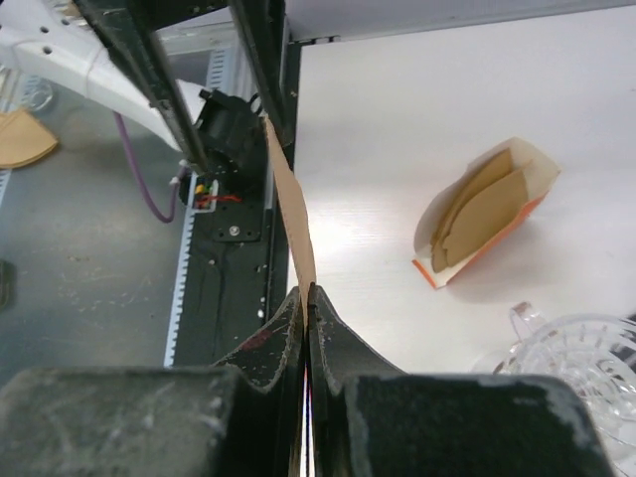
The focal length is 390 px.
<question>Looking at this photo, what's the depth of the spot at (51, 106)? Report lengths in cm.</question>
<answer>69.3 centimetres</answer>
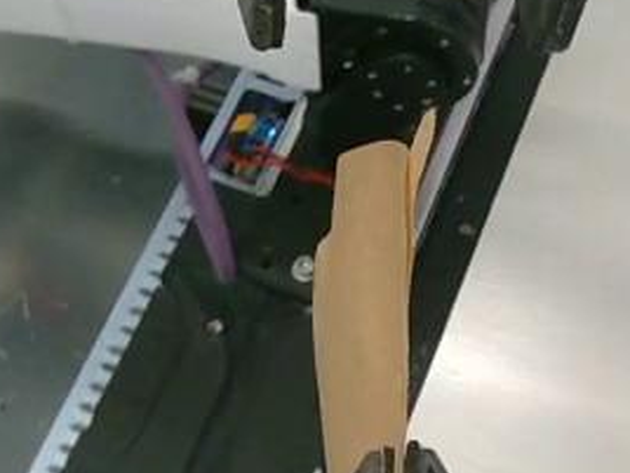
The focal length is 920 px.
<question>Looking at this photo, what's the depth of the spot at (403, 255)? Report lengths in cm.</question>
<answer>15.4 centimetres</answer>
